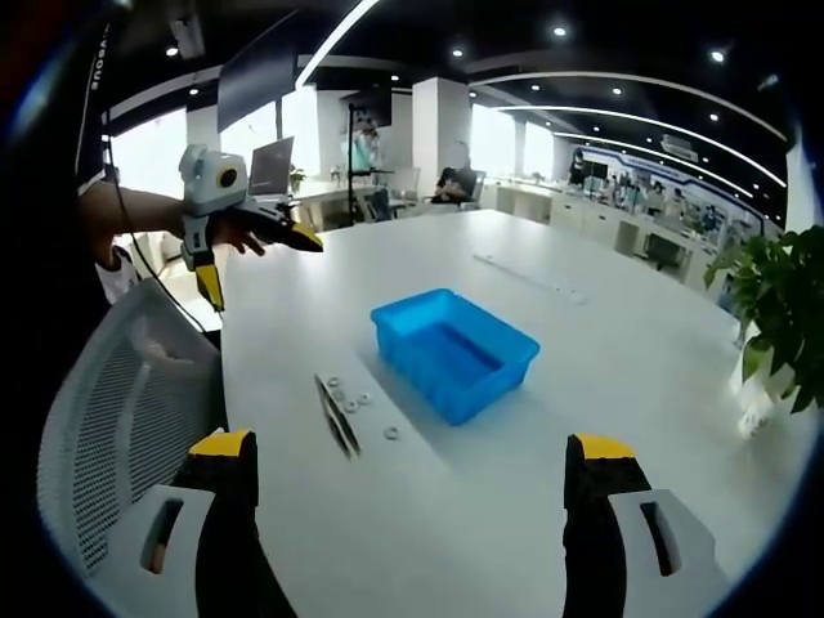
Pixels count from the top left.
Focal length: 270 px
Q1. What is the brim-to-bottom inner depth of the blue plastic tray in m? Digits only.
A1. 0.05

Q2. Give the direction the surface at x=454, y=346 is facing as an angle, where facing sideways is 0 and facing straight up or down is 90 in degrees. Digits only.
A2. 88

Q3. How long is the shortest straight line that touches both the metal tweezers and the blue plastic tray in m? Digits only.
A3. 0.08

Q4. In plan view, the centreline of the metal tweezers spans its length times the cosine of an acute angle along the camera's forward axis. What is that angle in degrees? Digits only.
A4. 33

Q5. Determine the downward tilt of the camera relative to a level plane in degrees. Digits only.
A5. 31

